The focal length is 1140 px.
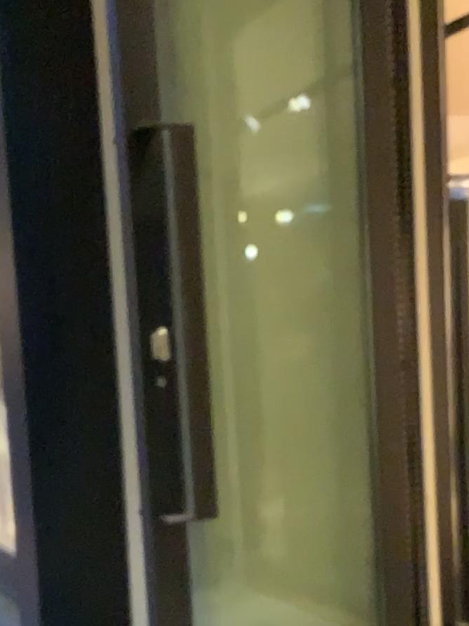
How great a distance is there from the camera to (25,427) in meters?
3.47

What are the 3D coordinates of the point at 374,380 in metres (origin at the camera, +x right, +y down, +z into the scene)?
(0.41, 0.20, 3.35)

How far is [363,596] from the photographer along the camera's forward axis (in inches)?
132

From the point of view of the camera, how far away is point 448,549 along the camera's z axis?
3.02 meters

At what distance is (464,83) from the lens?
3.37 metres

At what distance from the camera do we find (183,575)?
2982mm

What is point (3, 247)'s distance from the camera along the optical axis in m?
3.49

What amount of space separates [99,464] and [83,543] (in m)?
0.26

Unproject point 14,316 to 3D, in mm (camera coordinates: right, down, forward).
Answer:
(-668, 12, 3485)

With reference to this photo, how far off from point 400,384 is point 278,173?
2.29 ft

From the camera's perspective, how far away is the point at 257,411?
10.5ft

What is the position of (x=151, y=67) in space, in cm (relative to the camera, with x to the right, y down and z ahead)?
(-22, -64, 307)

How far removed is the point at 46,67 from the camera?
350 cm

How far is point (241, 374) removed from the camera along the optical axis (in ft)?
10.5
